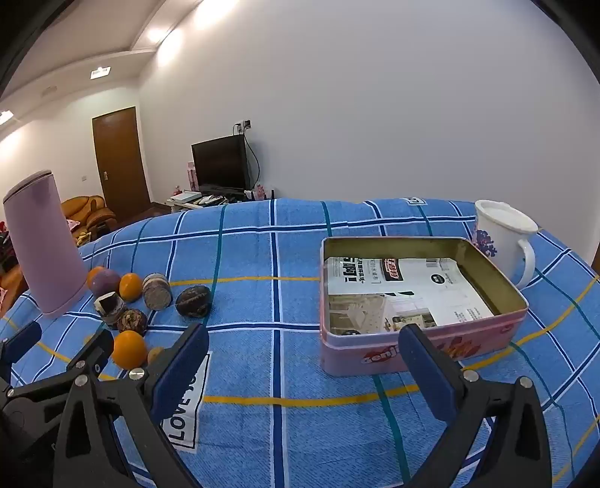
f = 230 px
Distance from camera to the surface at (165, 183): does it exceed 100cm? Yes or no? yes
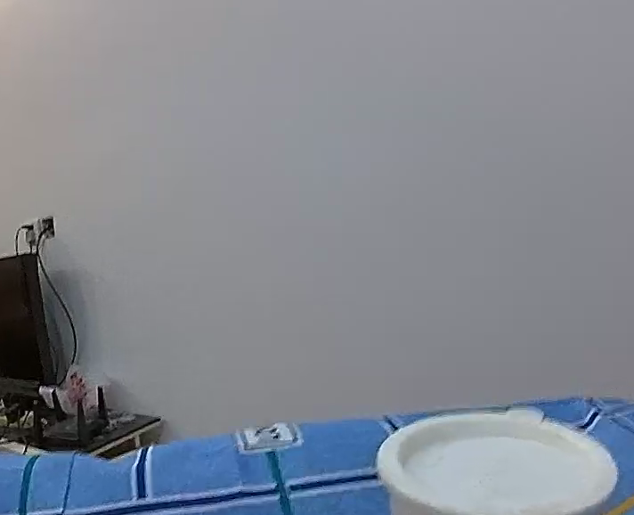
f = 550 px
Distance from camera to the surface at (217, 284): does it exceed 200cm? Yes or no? no
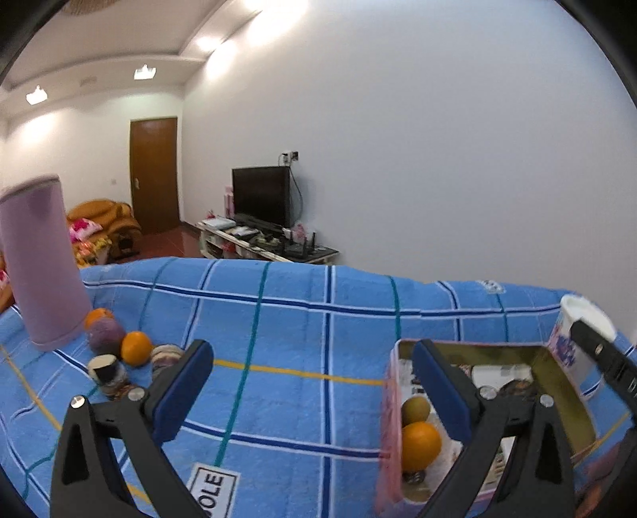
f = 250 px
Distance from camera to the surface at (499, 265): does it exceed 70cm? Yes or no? yes
